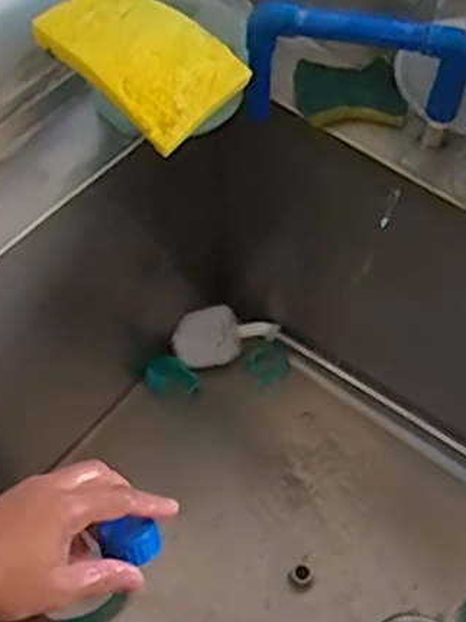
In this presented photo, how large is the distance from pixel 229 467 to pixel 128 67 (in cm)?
50.0

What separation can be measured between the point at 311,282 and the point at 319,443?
7.94 inches

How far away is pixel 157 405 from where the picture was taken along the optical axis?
1040 mm

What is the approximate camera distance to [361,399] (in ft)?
3.418

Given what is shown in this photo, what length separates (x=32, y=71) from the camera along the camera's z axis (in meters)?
0.765

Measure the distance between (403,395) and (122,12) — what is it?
60.9 centimetres

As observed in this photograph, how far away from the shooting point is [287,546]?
93.9 cm

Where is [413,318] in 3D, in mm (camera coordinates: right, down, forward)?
(226, 10, 1067)

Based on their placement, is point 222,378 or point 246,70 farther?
point 222,378

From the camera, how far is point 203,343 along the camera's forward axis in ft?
3.380

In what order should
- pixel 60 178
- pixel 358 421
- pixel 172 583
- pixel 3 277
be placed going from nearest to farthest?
pixel 3 277 < pixel 60 178 < pixel 172 583 < pixel 358 421

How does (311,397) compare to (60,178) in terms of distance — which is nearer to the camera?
(60,178)

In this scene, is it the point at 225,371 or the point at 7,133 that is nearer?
the point at 7,133

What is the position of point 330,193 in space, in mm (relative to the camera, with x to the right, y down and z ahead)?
(116, -140, 1021)

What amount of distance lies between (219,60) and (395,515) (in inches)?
21.70

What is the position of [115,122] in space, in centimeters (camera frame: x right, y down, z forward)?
(-10.7, -17.1, 79.1)

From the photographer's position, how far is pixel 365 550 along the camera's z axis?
94.4 cm

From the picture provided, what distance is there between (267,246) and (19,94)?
0.385m

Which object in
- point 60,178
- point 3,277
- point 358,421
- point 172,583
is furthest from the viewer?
point 358,421

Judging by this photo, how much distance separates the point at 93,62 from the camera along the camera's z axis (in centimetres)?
66.5

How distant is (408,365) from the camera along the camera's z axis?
1.081 metres

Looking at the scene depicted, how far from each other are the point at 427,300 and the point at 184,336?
0.998ft

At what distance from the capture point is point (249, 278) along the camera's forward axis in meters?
1.065
